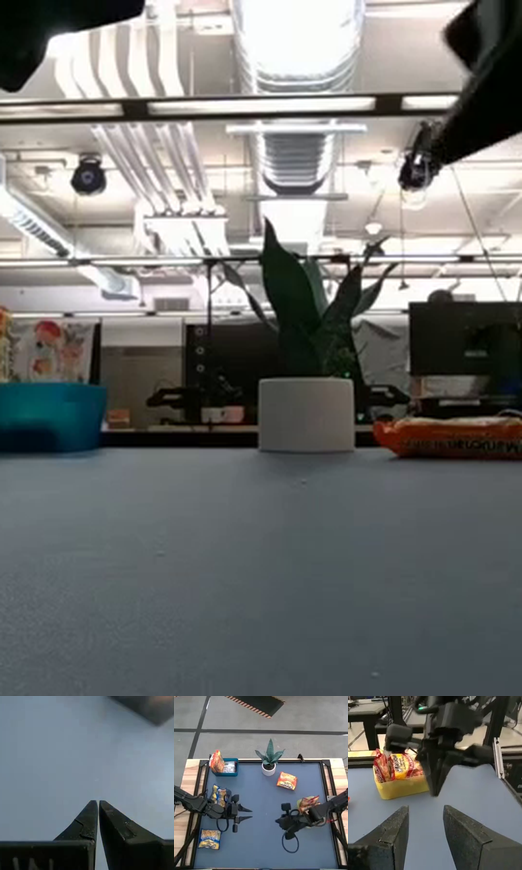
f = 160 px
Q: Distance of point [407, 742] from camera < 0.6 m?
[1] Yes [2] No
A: 1
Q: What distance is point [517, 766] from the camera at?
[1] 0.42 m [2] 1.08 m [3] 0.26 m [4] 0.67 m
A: 4
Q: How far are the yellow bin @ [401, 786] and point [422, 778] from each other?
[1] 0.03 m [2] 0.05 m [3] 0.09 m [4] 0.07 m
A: 4
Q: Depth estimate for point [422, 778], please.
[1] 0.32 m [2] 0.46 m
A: 2
